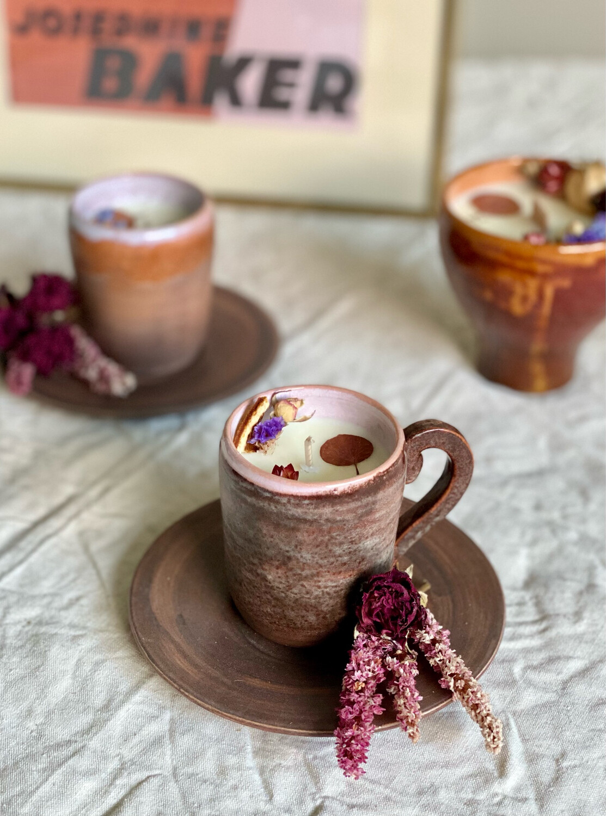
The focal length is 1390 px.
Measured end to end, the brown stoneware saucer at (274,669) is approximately 148mm.
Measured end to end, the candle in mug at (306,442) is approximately 60mm.
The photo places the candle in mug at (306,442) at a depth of 543mm.
